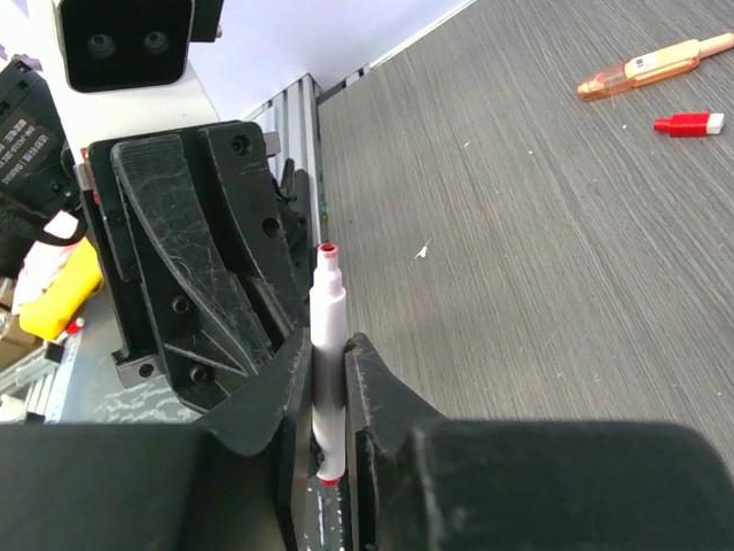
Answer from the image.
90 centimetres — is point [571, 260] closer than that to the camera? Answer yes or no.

yes

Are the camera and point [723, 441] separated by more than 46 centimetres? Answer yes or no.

no

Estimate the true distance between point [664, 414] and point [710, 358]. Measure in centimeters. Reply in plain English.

Point [664, 414] and point [710, 358] are 4.2 centimetres apart.

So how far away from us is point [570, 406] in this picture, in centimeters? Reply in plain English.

Measured from the camera, point [570, 406] is 32.5 centimetres away.

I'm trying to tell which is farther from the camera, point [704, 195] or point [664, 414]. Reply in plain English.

Between point [704, 195] and point [664, 414], the one lying at greater depth is point [704, 195].

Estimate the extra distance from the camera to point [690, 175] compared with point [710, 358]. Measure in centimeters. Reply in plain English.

The additional distance from the camera to point [690, 175], beyond point [710, 358], is 5.9 centimetres.

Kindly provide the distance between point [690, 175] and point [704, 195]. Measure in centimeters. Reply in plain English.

Point [690, 175] and point [704, 195] are 2.0 centimetres apart.

